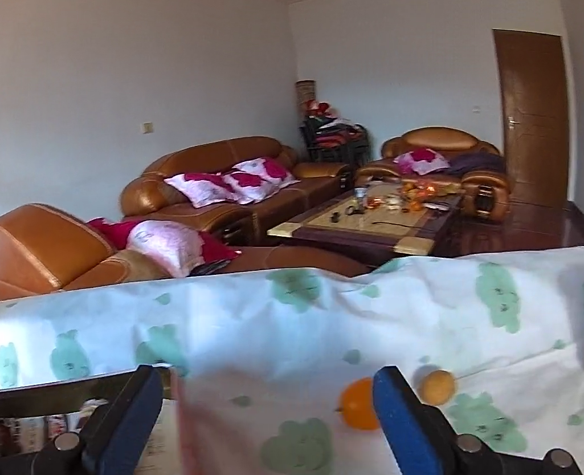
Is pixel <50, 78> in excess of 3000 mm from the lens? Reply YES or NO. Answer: NO
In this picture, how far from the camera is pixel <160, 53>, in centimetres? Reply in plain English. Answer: In this image, the depth of pixel <160, 53> is roughly 265.7 cm.
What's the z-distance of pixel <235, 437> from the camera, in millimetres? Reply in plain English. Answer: Pixel <235, 437> is at a depth of 199 mm.
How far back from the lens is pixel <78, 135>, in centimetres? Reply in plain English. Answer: From where the picture was taken, pixel <78, 135> is about 213.7 cm away.
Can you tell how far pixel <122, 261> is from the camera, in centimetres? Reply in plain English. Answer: The camera is separated from pixel <122, 261> by 105.4 cm.
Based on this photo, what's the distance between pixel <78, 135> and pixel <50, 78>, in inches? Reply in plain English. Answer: distance from pixel <78, 135> to pixel <50, 78> is roughly 20.2 in
